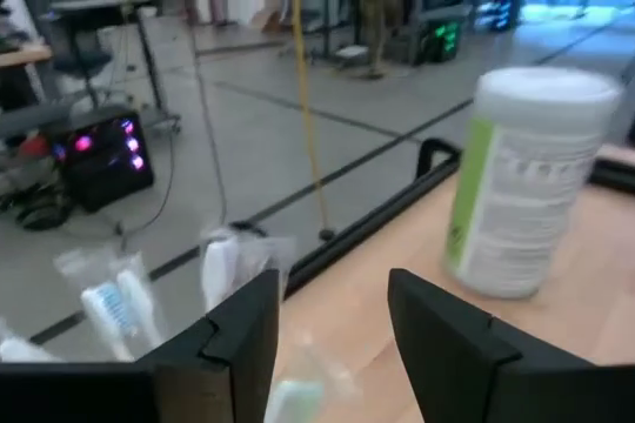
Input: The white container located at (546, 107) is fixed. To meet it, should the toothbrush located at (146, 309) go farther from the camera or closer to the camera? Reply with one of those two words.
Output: Farther.
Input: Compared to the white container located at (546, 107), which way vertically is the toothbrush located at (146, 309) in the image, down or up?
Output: Down.
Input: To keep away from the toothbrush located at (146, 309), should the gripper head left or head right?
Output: Right.
